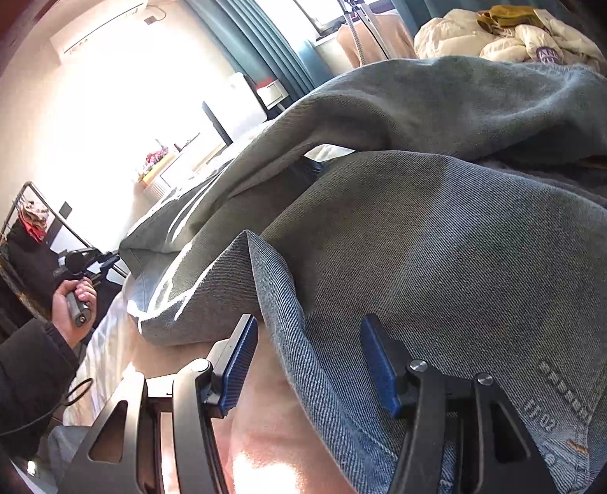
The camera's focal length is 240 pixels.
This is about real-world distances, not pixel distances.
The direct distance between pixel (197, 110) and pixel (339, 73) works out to one hundred two centimetres.
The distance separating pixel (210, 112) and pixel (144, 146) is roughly sixty-five centimetres.
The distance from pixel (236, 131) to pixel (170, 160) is forty-seven centimetres.
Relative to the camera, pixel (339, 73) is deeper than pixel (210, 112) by twenty-eight centimetres.
